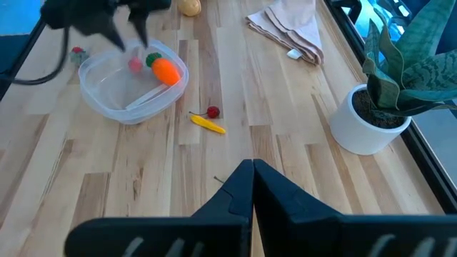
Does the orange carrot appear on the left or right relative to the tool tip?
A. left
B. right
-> A
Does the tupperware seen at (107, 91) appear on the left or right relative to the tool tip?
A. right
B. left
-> B
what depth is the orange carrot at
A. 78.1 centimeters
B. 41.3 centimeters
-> B
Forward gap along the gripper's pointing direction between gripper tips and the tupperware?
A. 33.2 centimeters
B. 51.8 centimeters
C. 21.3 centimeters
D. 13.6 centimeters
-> A
